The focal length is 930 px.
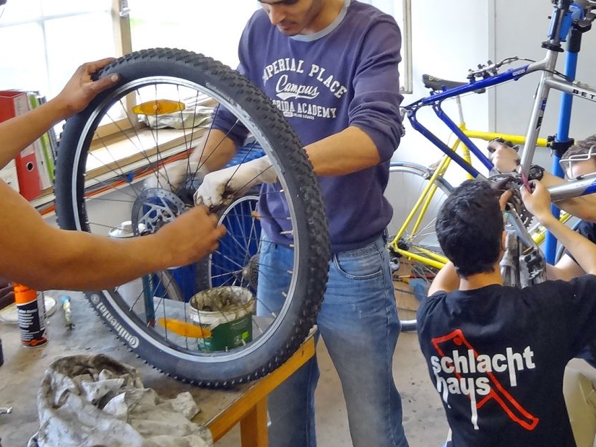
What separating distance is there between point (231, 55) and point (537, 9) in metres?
1.32

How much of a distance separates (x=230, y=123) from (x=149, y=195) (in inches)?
8.5

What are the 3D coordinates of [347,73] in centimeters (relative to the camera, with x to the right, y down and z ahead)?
(9, -28, 172)

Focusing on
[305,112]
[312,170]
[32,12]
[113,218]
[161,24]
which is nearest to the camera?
[312,170]

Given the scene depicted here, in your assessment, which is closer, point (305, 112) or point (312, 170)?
point (312, 170)

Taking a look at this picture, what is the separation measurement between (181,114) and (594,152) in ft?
3.99

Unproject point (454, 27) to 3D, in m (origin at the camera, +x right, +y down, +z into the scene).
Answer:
(0.69, -0.87, 4.01)

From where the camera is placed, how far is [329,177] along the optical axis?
1.71 m

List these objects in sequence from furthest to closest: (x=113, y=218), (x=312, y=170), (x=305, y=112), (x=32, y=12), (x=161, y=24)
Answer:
(x=161, y=24), (x=32, y=12), (x=113, y=218), (x=305, y=112), (x=312, y=170)

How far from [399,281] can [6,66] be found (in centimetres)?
168

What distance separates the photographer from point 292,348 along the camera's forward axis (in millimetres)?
1520

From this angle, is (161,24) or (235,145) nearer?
(235,145)

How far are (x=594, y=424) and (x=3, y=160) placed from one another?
1516mm

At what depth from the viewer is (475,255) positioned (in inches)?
73.0

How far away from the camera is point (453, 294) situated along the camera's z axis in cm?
189

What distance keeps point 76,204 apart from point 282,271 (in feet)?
1.35

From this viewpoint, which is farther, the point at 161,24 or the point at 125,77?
the point at 161,24

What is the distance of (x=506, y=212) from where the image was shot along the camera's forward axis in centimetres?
276

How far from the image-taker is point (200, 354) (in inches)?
65.1

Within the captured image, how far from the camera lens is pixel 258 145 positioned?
1.59m

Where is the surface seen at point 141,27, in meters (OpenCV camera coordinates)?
(-0.59, -0.75, 3.62)

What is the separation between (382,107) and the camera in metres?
1.63

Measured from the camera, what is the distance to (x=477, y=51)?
398 centimetres
